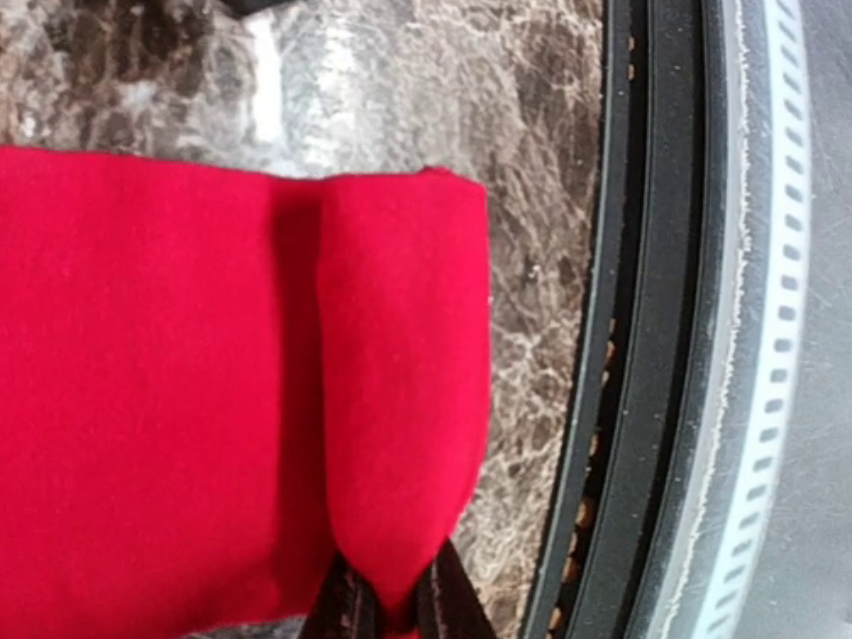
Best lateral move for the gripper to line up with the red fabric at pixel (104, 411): left.
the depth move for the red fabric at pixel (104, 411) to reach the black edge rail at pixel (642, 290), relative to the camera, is farther
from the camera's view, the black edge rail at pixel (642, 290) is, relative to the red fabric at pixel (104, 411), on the right.
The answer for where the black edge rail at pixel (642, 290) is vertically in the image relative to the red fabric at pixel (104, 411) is up.
